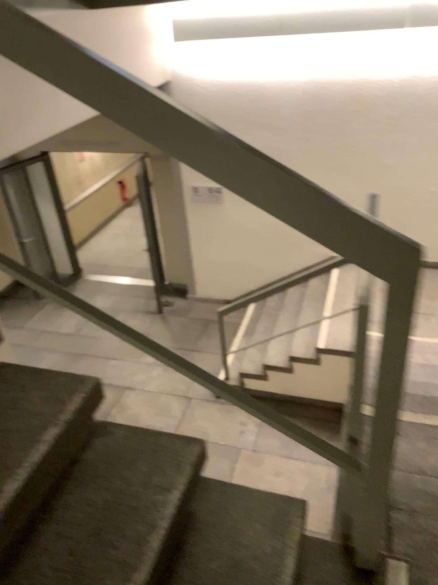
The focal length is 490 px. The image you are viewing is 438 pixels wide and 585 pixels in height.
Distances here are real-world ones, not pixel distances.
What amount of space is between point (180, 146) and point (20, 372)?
0.89 meters

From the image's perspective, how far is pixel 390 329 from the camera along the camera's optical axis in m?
0.93

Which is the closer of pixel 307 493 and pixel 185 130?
pixel 185 130

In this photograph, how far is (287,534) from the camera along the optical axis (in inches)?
49.4

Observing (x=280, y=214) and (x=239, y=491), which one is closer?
(x=280, y=214)

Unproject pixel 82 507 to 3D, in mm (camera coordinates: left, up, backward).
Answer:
(323, -525, -1164)

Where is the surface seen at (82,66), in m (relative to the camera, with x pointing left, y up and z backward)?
(0.23, 0.37, -0.83)

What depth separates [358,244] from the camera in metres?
0.83

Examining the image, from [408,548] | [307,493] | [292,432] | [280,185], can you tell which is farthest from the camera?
[307,493]

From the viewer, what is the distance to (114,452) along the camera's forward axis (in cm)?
132

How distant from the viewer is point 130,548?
1.08 metres

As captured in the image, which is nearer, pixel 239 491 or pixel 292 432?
pixel 292 432

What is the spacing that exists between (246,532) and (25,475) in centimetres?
57

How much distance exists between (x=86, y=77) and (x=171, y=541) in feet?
3.55

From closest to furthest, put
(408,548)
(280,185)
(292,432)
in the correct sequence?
(280,185)
(292,432)
(408,548)

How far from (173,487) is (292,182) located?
82 centimetres

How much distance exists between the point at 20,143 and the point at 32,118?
0.69ft

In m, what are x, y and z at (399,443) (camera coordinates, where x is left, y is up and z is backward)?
(-0.70, -0.61, -1.90)

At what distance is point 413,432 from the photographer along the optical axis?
193cm

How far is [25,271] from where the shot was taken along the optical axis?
119 centimetres

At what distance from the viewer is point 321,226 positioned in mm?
839

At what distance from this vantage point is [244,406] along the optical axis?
117 cm

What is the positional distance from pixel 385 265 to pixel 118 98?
54 centimetres
